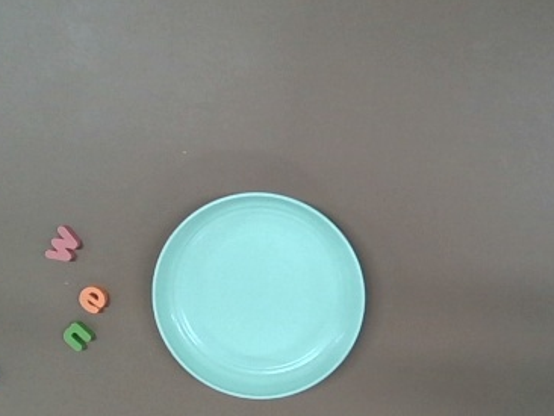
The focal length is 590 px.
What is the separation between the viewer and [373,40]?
53.4cm

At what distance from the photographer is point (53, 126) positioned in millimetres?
564

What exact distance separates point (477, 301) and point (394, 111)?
198 mm

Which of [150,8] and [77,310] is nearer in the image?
[150,8]

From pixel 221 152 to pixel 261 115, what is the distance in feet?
0.163

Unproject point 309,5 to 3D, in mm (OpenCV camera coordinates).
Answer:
(29, -179, 535)

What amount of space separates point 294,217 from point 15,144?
0.898 feet

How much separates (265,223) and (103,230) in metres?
0.159

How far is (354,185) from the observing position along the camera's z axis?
54.9 cm

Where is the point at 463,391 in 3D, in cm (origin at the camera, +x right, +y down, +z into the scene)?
(18.6, 18.2, 56.1)

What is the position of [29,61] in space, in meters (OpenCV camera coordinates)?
(-0.228, -0.134, 0.560)

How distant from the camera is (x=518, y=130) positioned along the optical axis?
1.747 feet

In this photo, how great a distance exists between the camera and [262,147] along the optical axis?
1.810ft

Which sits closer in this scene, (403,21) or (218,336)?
(403,21)

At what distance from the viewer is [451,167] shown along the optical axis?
21.27 inches

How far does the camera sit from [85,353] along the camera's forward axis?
1.927 ft

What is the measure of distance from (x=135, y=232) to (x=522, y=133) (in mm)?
373

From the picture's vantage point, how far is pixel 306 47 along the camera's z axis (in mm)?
539

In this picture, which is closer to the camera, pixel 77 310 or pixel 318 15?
pixel 318 15

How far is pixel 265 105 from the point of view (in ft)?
1.796

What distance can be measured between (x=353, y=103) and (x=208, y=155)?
14.2 centimetres
